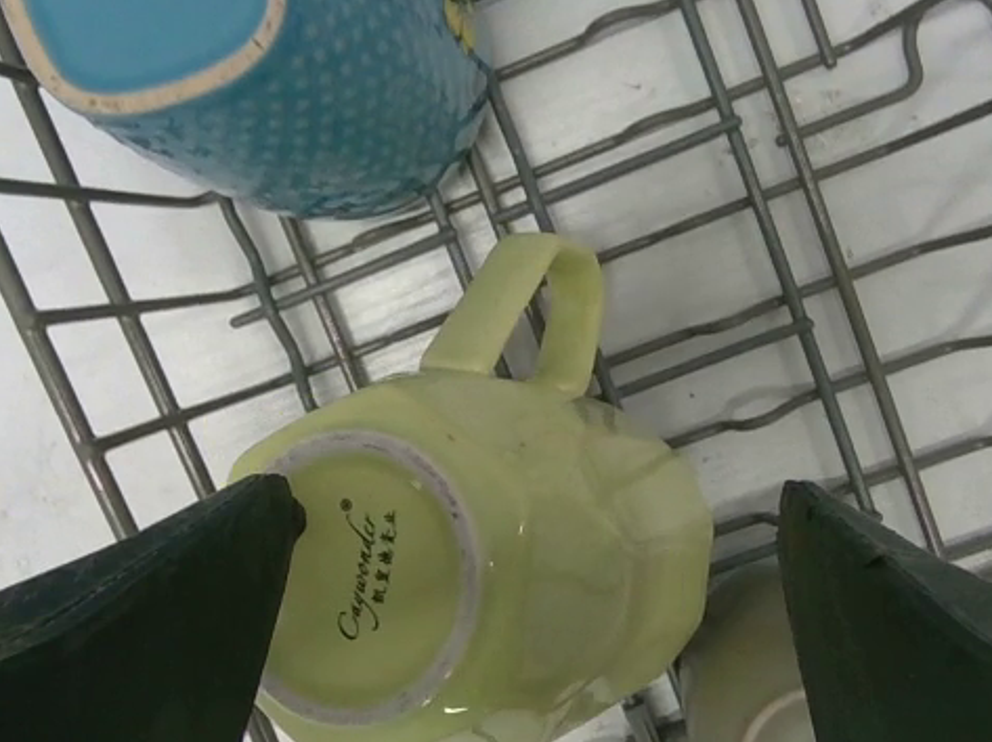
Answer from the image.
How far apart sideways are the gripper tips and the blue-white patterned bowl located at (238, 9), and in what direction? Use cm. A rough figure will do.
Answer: left by 5 centimeters
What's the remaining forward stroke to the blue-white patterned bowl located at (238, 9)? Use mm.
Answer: 56 millimeters
